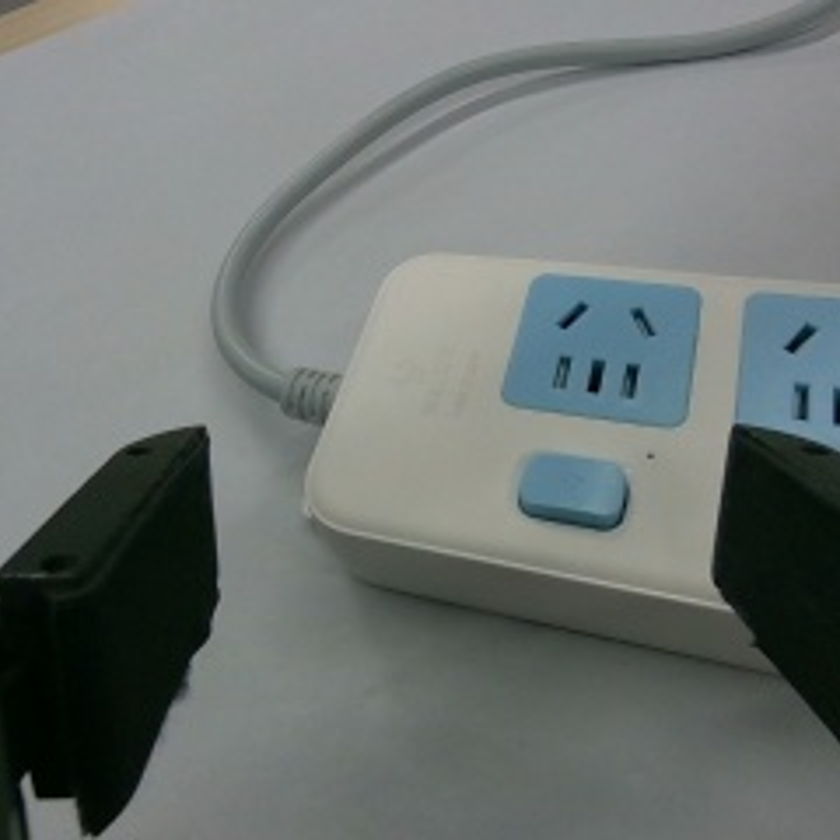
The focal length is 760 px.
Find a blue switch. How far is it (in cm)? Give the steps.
Pixel: (572, 488)
Edge pixels: (523, 481), (623, 499)
Span in pixels = √((623 - 523)² + (499 - 481)²) = 102 px
True span ≈ 1.7 cm
Depth = focal length × true span / span in pixels = 760 × 1.7 / 102 = 12.7 cm
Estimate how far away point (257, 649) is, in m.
0.16
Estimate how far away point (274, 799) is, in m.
0.14
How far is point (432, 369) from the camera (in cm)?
15.4
